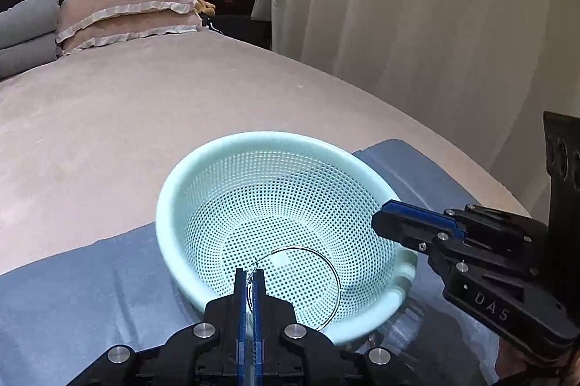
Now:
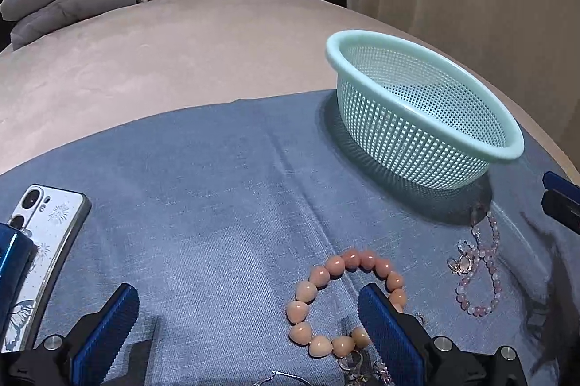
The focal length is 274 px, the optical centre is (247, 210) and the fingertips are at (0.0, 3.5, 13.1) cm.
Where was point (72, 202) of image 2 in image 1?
out of view
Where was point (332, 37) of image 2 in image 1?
[174, 171]
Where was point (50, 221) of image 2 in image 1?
out of view
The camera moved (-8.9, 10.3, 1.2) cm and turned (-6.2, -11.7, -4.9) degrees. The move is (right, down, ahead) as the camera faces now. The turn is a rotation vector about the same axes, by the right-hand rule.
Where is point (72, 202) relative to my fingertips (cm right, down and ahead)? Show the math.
Same point in image 1: out of view, so can't triangulate
Estimated depth: about 17.3 cm
Right of the camera: about -12.9 cm
Down from the camera: about -0.6 cm
From the fingertips = (right, down, depth) - fingertips = (-12.9, -0.6, 17.3) - (0.0, 3.5, 13.1) = (-12.9, -4.1, 4.2) cm
Would the fingertips close on that exact spot? no
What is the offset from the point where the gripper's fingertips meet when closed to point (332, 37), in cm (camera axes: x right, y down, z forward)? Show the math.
Same point in image 1: (174, 171)
Lens distortion: too large to triangulate
Estimated depth: about 20.6 cm
Right of the camera: about 7.9 cm
Down from the camera: about -15.9 cm
From the fingertips = (right, down, depth) - fingertips = (7.9, -15.9, 20.6) - (0.0, 3.5, 13.1) = (7.9, -19.4, 7.5) cm
Would the fingertips close on that exact spot? no
